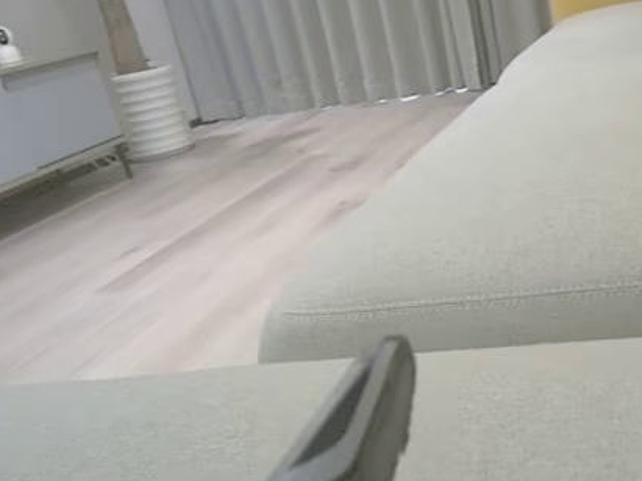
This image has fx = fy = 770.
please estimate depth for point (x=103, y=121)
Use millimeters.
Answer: 3322
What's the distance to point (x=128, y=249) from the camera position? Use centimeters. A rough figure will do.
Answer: 237
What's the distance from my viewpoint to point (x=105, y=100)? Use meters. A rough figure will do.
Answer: 3.33
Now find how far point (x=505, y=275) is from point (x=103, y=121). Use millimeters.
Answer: 2898
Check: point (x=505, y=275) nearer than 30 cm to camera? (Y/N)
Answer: N
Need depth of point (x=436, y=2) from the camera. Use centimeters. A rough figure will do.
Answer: 376
